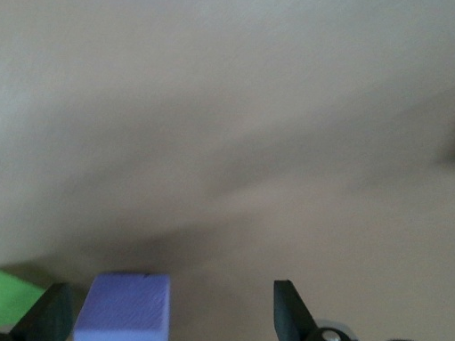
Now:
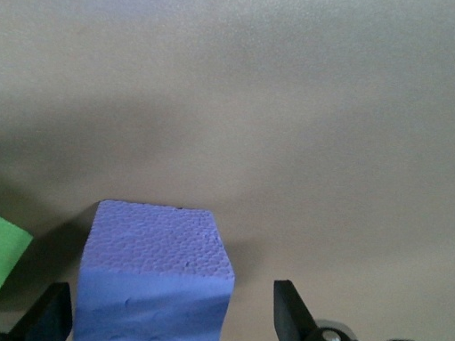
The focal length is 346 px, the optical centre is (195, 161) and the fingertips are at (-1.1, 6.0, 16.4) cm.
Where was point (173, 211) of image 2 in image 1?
[141, 278]
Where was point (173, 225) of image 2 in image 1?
[137, 291]
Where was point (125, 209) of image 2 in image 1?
[109, 281]
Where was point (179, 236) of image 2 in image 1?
[138, 300]
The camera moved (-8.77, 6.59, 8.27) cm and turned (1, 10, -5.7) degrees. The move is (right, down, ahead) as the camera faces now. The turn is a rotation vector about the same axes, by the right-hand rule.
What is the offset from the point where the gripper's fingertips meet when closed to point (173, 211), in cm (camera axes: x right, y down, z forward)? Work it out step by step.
Same point in image 1: (141, 278)
Lens distortion: small
With the camera's turn undone = (141, 278) rotated by (-1, -10, 5.7) degrees = (64, 281)
Disparity in x = 64 - 173 = -109 px
Pixels from centre = 64 - 195 = -131 px
Depth = (focal length × move right - pixels from centre × move ahead) / disparity = (346 × (-8.77) - (-131) × 8.27) / (-109) = (-3034.42 - (-1083.37)) / (-109) = -1951.05 / (-109) = 17.9 cm
Right of the camera = (x - centre x) × depth / focal length = (173 - 195) × 17.9 / 346 = -1.1 cm
Down from the camera = (y - centre y) × depth / focal length = (211 - 161) × 17.9 / 346 = 2.6 cm
Offset = (right, down, depth) - fingertips = (-1.1, 2.6, 17.9) - (-1.1, 6.0, 16.4) = (0.0, -3.4, 1.5) cm
Is that point where the fingertips would close? no
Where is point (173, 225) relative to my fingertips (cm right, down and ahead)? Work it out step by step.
Same point in image 1: (137, 291)
Lens distortion: small
With the camera's turn undone = (137, 291) rotated by (-1, -10, 5.7) degrees = (58, 295)
Disparity in x = 58 - 173 = -115 px
Pixels from centre = 58 - 195 = -137 px
Depth = (focal length × move right - pixels from centre × move ahead) / disparity = (346 × (-8.77) - (-137) × 8.27) / (-115) = (-3034.42 - (-1132.99)) / (-115) = -1901.43 / (-115) = 16.5 cm
Right of the camera = (x - centre x) × depth / focal length = (173 - 195) × 16.5 / 346 = -1.0 cm
Down from the camera = (y - centre y) × depth / focal length = (225 - 161) × 16.5 / 346 = 3.1 cm
Offset = (right, down, depth) - fingertips = (-1.0, 3.1, 16.5) - (-1.1, 6.0, 16.4) = (0.1, -2.9, 0.1) cm
Is that point where the fingertips would close? no
